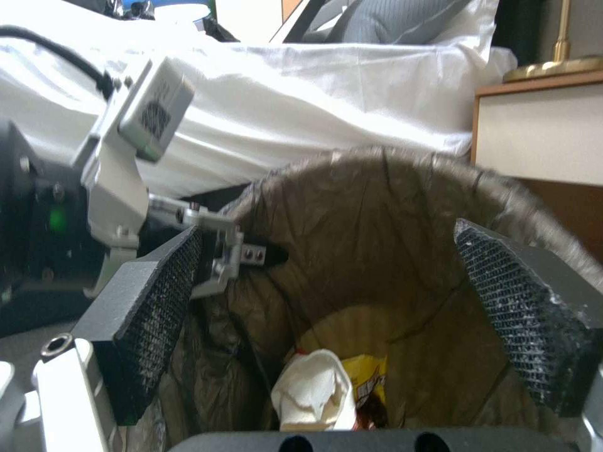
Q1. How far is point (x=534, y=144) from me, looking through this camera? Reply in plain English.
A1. Point (x=534, y=144) appears at a camera distance of 0.674 m.

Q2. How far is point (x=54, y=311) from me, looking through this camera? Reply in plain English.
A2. Point (x=54, y=311) appears at a camera distance of 0.529 m.

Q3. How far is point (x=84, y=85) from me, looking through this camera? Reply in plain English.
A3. Point (x=84, y=85) appears at a camera distance of 0.459 m.

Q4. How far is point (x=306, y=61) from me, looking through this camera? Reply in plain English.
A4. Point (x=306, y=61) appears at a camera distance of 0.649 m.

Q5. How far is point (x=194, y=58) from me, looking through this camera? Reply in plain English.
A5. Point (x=194, y=58) appears at a camera distance of 0.578 m.

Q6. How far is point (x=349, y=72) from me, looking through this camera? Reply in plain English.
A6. Point (x=349, y=72) appears at a camera distance of 0.683 m.

